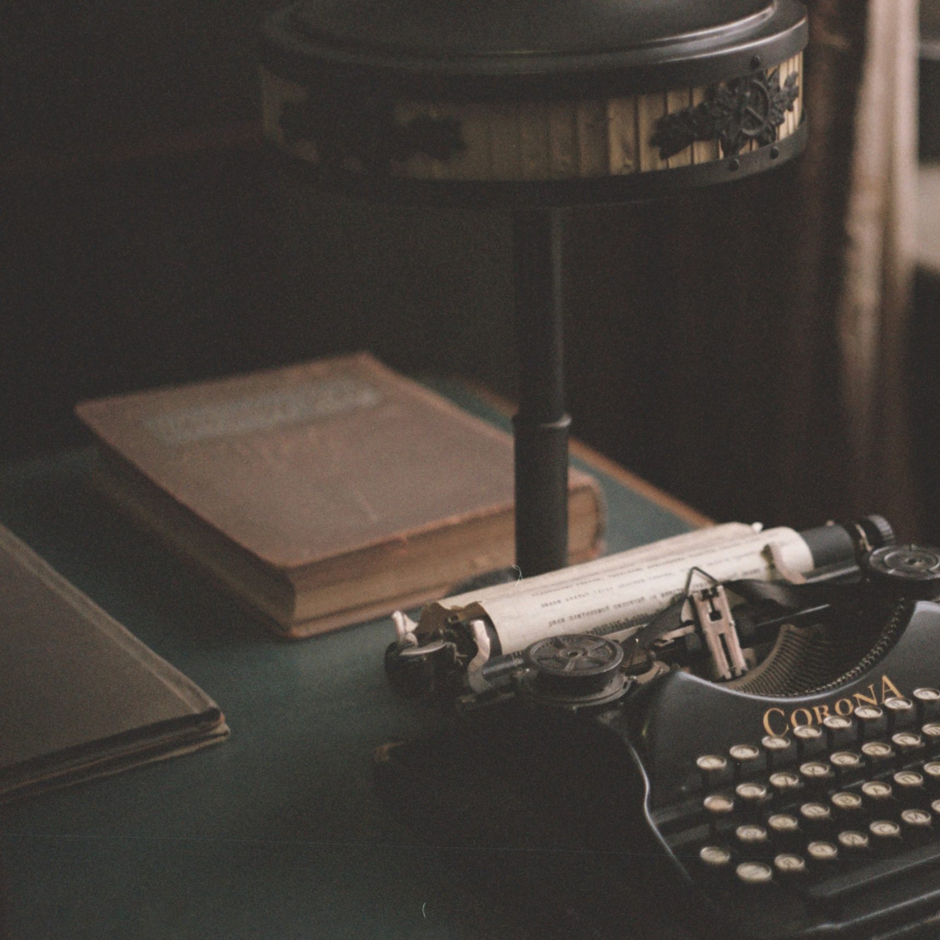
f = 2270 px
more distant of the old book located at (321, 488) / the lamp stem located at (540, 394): The old book.
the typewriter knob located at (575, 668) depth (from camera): 1.1 meters.
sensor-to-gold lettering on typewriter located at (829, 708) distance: 1.2 meters.
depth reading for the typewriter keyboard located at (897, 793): 1.1 meters.
